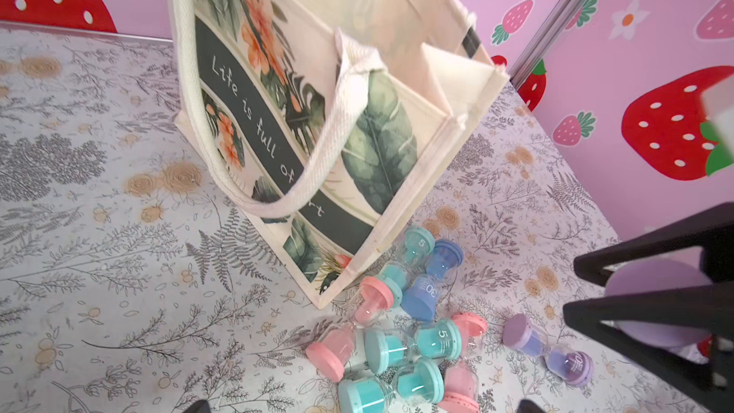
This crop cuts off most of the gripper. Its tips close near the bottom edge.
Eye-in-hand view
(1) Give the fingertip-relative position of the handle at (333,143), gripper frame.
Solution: 2.0 cm to the left, 5.2 cm up, 12.2 cm forward.
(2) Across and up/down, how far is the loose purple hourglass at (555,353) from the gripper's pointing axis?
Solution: 23.8 cm to the right, 20.9 cm down.
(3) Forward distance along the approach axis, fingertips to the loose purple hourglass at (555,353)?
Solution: 22.1 cm.
